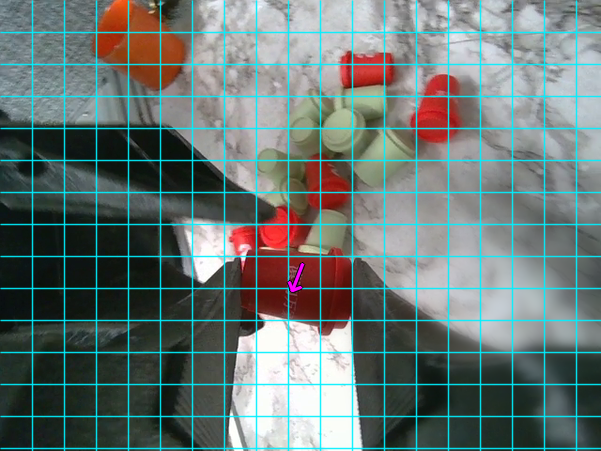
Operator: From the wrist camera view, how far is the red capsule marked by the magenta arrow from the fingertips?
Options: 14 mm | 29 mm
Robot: 14 mm
